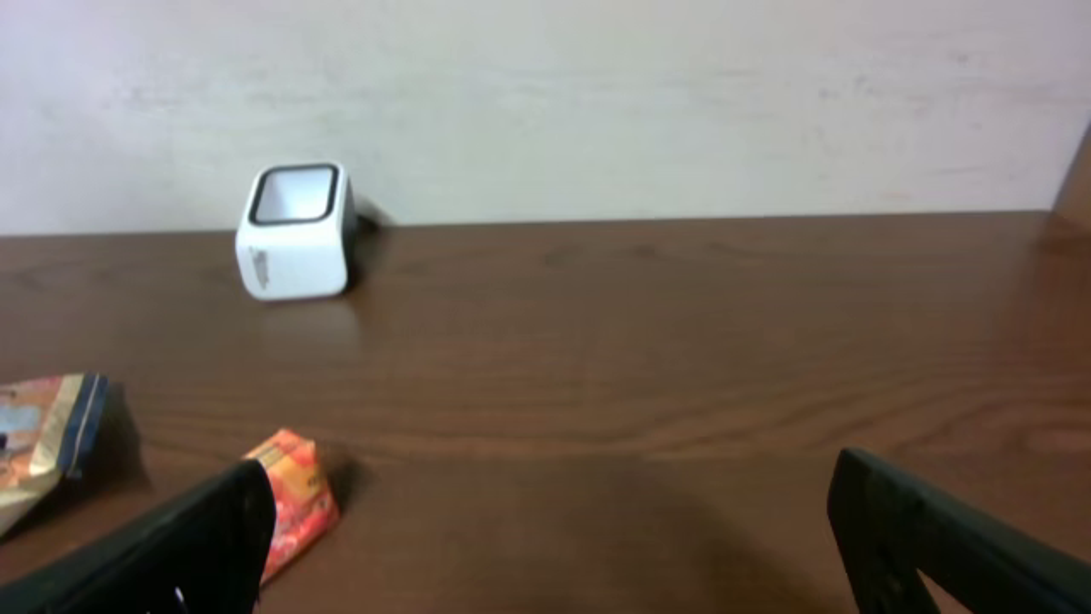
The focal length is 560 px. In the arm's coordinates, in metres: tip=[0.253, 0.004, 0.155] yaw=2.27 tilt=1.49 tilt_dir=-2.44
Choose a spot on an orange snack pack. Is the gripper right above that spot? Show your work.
Orange snack pack: pixel (285, 454)
Going straight down, the gripper lands: below the image
Error right in the image: about -0.121 m
Error up in the image: about 0.117 m
Image right, in the arm's axes = (cos(yaw), sin(yaw)) = (cos(2.27), sin(2.27)) = (-0.644, 0.765)
Image up, in the arm's axes = (-sin(yaw), cos(yaw)) = (-0.765, -0.644)
Move = error right * image right + error up * image up = -0.121 * (-0.644, 0.765) + 0.117 * (-0.765, -0.644) = (-0.012, -0.168) m
New position = tip + move = (0.253, 0.004) + (-0.012, -0.168) = (0.241, -0.164) m
Distance to move = sqrt((-0.012)^2 + (-0.168)^2) = 0.168 m
Lined up (within 0.02 m)? 0.168 >= 0.02, so no
